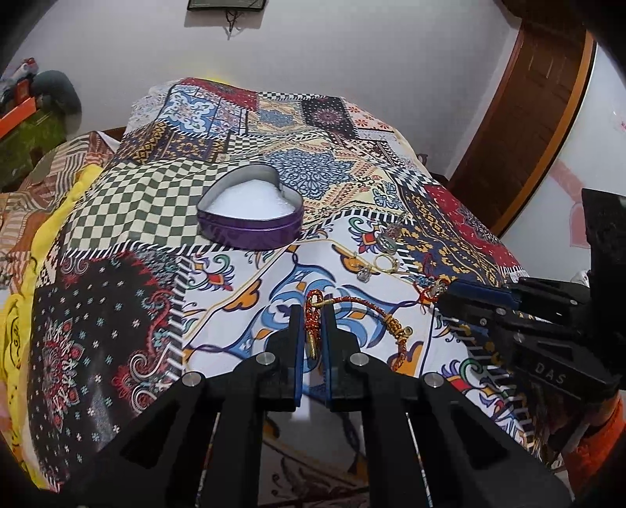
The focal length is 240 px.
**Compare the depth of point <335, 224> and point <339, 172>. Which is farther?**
point <339, 172>

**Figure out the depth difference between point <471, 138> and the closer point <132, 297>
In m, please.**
1.481

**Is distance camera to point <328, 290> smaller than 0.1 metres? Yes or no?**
no

